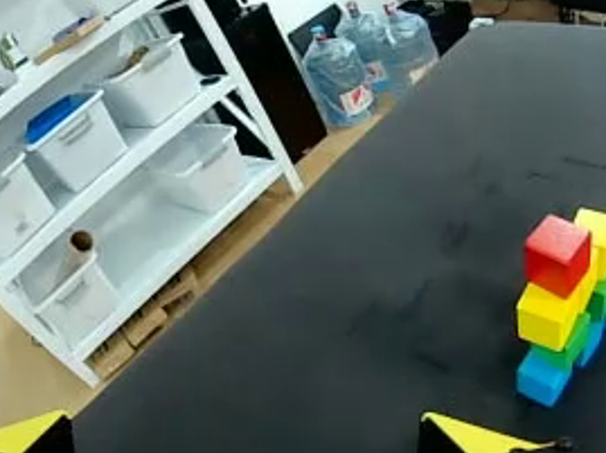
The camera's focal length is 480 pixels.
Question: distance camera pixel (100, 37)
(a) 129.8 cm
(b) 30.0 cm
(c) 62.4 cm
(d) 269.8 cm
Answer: a

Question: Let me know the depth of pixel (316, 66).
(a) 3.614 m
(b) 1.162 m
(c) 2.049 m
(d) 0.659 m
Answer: c

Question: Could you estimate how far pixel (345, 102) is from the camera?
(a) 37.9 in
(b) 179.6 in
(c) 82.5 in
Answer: c

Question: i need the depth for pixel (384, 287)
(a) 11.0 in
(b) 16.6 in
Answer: b

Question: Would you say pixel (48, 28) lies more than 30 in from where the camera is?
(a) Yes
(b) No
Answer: a

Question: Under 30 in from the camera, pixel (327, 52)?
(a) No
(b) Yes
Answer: a

